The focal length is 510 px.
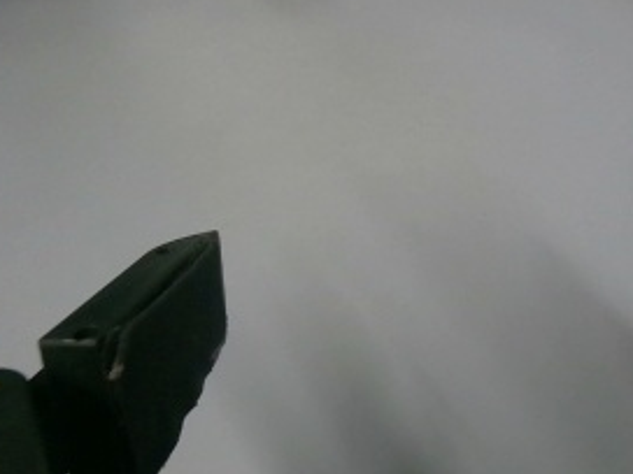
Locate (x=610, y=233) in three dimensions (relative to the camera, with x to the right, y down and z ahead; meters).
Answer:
(0.107, -0.001, 0.172)

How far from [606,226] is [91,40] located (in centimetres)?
28.2

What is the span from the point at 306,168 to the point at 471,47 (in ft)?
0.349

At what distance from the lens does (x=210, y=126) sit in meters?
0.241

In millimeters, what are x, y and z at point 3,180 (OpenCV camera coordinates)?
(-138, -26, 244)

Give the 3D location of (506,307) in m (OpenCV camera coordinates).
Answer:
(0.064, 0.024, 0.164)

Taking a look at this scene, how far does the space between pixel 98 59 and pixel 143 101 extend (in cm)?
5.0

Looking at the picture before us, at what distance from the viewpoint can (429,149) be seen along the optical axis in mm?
209

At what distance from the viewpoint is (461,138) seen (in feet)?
0.687

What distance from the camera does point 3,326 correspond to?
19.9cm

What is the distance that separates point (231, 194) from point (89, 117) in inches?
3.76

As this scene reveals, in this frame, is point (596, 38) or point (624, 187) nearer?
point (624, 187)

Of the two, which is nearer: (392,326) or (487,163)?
(392,326)

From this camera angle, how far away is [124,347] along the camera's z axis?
68 millimetres

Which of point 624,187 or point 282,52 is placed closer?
point 624,187

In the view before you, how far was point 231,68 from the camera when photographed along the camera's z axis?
26.3 cm

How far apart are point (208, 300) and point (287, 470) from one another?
86 millimetres

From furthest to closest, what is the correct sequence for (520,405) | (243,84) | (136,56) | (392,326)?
(136,56)
(243,84)
(392,326)
(520,405)

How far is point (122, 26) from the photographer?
0.301 metres

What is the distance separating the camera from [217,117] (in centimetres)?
24.3

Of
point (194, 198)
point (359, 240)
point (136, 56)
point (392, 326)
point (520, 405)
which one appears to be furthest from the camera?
point (136, 56)

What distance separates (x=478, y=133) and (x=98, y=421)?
0.605 feet

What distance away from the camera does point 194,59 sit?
27.2 cm
